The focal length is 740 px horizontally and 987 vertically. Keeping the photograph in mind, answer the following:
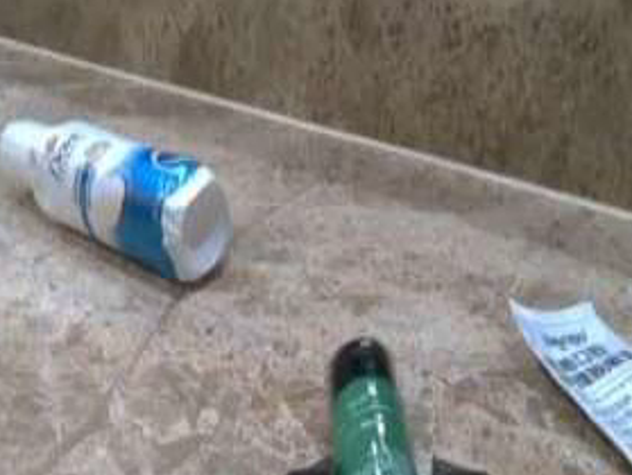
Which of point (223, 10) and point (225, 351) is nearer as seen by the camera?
point (225, 351)

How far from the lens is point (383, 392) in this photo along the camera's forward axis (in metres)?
0.25

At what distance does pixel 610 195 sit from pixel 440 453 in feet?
0.56

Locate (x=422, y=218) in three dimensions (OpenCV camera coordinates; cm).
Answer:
(5.6, -0.8, 38.1)

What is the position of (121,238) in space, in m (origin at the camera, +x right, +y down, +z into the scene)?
(-0.089, 0.000, 0.343)

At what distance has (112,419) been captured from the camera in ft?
0.92

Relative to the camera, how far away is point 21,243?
0.37 meters

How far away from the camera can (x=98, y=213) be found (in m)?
0.35

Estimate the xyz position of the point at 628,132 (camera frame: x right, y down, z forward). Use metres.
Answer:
(0.155, -0.039, 0.358)

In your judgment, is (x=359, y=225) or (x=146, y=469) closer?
(x=146, y=469)

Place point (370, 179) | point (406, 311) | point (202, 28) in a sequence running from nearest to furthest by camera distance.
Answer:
point (406, 311)
point (370, 179)
point (202, 28)

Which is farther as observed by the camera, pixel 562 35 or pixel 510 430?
pixel 562 35

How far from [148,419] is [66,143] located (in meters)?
0.13

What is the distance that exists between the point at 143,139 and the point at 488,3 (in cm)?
22.1

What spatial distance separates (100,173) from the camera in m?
0.34

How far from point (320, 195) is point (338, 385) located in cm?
15.5

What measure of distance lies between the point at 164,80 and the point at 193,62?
0.03m

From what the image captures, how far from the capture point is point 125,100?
20.37 inches

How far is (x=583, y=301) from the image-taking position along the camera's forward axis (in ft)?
1.03

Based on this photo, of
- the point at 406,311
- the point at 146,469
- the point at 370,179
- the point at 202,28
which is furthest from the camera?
the point at 202,28

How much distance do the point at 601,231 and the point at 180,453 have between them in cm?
22.2

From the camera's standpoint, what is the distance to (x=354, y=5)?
0.43m

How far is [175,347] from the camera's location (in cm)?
30.9
